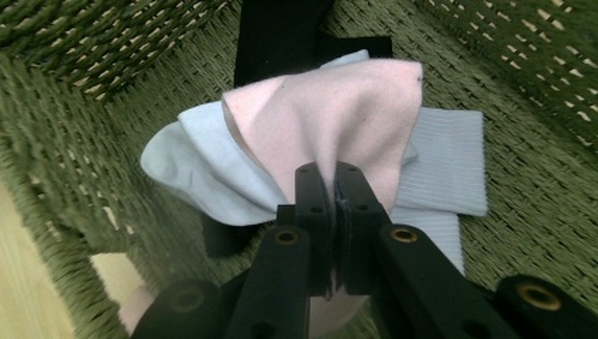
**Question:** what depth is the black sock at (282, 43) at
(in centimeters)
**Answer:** approx. 21.4 centimeters

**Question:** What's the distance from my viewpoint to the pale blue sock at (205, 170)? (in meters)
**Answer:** approx. 0.204 meters

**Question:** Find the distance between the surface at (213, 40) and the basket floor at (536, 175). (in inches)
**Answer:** approx. 10.1 inches

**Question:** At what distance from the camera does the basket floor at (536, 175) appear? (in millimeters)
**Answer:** approx. 196 millimeters

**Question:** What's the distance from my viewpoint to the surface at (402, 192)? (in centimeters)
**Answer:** approx. 19.0 centimeters

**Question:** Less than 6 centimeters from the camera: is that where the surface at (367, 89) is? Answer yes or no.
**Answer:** no

